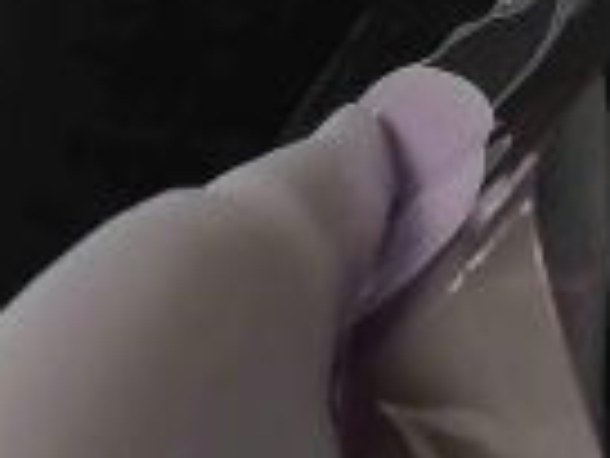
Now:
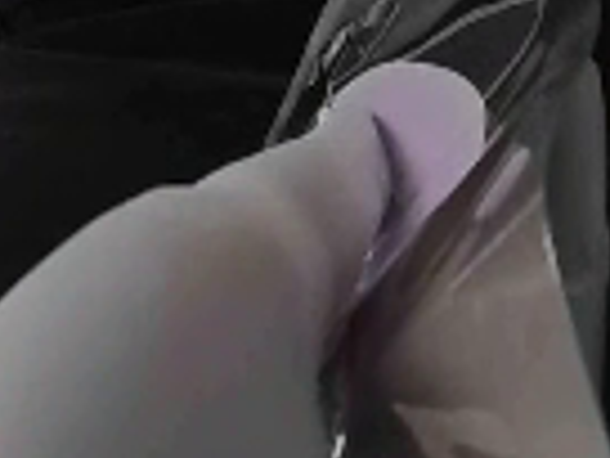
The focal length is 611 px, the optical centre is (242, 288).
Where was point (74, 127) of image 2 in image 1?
out of view
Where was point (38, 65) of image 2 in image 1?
out of view
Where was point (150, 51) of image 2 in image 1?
out of view
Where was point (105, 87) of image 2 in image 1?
out of view
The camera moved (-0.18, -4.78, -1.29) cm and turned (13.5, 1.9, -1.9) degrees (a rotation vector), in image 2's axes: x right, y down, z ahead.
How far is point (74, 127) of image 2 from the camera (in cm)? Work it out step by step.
Match in image 1: out of view, so can't triangulate
Depth ≈ 108.4 cm
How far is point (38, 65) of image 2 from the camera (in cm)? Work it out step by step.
Match in image 1: out of view, so can't triangulate
Depth ≈ 125.4 cm
